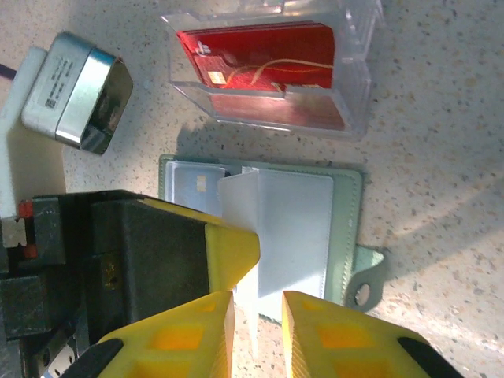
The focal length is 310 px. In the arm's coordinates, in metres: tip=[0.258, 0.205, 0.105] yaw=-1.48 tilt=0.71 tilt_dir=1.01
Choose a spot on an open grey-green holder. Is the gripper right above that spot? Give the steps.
Open grey-green holder: at (346, 228)
Going straight down, the gripper lands at: (350, 248)
Gap right in the image ≈ -0.001 m
Gap up in the image ≈ 0.010 m
Image right, in the arm's axes = (cos(yaw), sin(yaw)) = (cos(-1.48), sin(-1.48)) = (0.091, -0.996)
Image up, in the arm's axes = (-sin(yaw), cos(yaw)) = (0.996, 0.091)
Move = gap right × image right + gap up × image up = -0.001 × (0.091, -0.996) + 0.010 × (0.996, 0.091) = (0.010, 0.002) m
New position = tip + move = (0.258, 0.205) + (0.010, 0.002) = (0.268, 0.207) m
Length of the move = √(0.010² + 0.002²) = 0.010 m
Lined up (within 0.02 m)? 0.010 < 0.02, so yes
